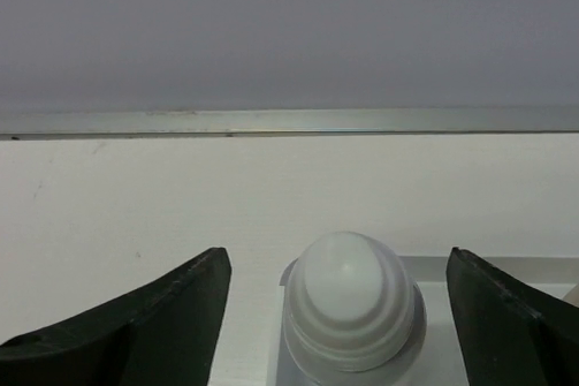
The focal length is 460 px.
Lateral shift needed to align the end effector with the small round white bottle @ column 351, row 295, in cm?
0.4 to the right

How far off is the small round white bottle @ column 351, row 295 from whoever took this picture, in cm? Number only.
10.4

